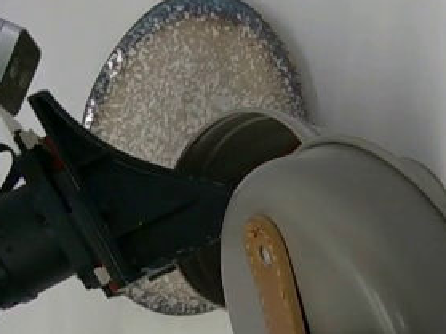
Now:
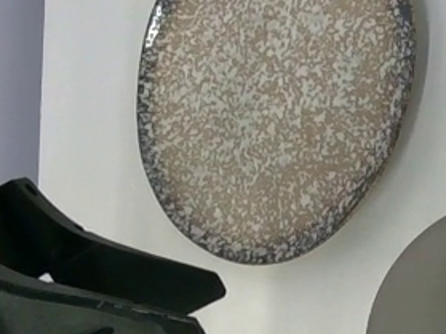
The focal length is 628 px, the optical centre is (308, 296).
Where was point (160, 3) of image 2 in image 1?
[93, 96]
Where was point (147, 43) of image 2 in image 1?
hidden
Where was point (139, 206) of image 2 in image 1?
hidden
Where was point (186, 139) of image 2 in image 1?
hidden
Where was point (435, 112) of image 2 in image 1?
hidden
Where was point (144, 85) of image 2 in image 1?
hidden
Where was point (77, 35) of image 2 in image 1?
hidden
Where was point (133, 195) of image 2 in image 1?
hidden
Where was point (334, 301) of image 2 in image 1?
out of view
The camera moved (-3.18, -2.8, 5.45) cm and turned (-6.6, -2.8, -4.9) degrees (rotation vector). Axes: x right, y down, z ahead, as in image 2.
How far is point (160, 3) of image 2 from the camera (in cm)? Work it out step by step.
Match in image 1: (93, 96)
Lens distortion: small
Corrected for the turn = (93, 96) rotated by (6.6, 2.8, 4.9) degrees = (139, -1)
Disparity in x = 139 - 160 = -21 px
Pixels from centre = 139 - 308 = -169 px
Depth = (focal length * move right - pixels from centre * move ahead) / disparity = (628 * (-3.18) - (-169) * 5.45) / (-21) = (-1997.04 - (-921.05)) / (-21) = -1075.99 / (-21) = 51.2 cm
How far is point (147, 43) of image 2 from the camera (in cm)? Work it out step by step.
Match in image 1: hidden, so can't triangulate
Depth by eye ≈ 53.7 cm
